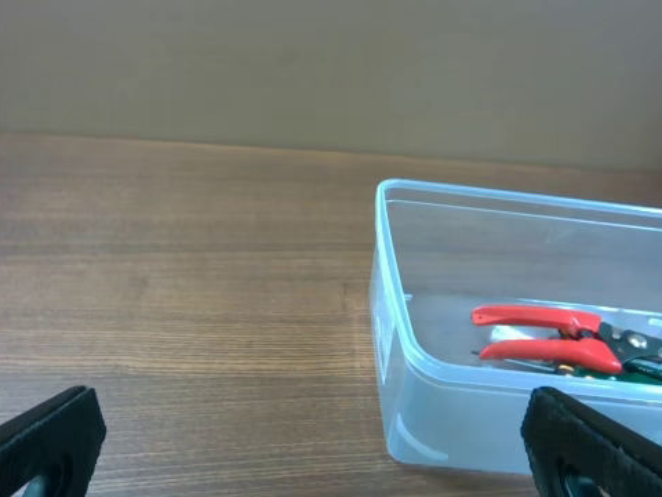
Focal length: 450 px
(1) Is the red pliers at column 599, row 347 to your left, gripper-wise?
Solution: No
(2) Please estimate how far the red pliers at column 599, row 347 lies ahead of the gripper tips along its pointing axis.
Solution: Approximately 0.181m.
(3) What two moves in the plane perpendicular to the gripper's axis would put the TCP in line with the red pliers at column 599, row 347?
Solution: Right by 0.200m, down by 0.127m.
